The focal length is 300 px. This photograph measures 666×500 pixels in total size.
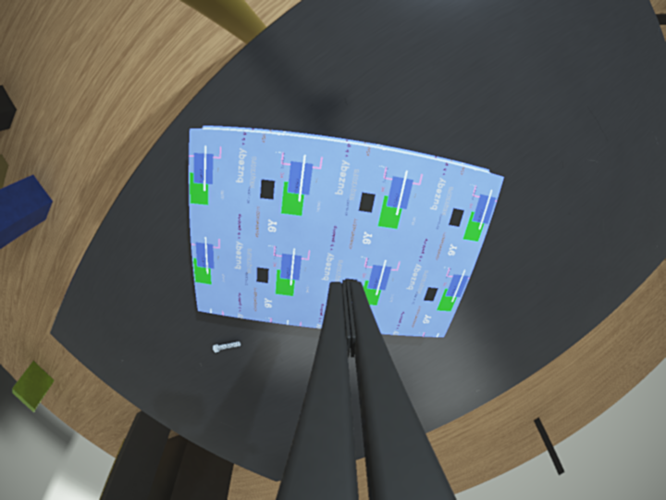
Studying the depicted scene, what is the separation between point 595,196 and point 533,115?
128mm

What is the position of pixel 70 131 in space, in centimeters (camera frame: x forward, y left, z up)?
(100.8, 127.9, 58.0)

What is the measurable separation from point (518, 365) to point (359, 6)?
45.1cm

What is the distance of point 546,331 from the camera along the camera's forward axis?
0.321 meters

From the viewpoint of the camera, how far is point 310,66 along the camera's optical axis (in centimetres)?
19.5

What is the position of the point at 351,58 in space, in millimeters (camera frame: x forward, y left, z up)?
(193, -14, 140)

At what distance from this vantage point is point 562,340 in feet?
1.092

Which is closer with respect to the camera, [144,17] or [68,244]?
[144,17]

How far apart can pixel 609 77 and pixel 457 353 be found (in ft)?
1.172

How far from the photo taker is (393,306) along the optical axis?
0.260 metres

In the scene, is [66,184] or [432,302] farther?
[66,184]

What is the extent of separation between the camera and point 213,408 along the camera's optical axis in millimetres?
378

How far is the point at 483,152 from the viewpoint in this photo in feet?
0.734

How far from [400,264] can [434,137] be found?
10.6 centimetres

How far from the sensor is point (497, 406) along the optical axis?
77.79 inches

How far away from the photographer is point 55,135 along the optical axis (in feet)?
3.300

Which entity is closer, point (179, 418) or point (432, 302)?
point (432, 302)
